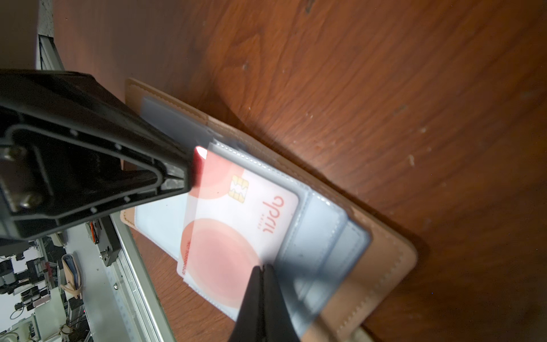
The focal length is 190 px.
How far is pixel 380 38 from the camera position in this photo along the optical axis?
6.0 cm

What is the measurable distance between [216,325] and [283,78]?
168mm

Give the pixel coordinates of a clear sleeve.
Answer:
(325,236)

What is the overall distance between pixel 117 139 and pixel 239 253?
7.4 centimetres

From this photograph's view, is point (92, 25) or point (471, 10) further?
point (92, 25)

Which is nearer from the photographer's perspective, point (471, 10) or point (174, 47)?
point (471, 10)

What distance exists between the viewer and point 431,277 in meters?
0.06

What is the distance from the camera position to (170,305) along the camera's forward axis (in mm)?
194

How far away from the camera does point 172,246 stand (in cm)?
12.8

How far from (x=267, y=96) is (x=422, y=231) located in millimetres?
74

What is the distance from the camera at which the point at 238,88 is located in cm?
9.7

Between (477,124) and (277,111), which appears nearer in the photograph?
(477,124)

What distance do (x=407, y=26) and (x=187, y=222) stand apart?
12.2cm

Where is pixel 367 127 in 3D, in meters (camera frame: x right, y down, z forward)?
(0.036, -0.012, 0.066)

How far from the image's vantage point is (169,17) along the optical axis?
0.12m

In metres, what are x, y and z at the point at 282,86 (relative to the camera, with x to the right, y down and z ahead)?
(0.008, -0.032, 0.083)

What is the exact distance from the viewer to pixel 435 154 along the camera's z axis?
5.7 centimetres

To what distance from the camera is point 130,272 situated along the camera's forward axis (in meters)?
0.26
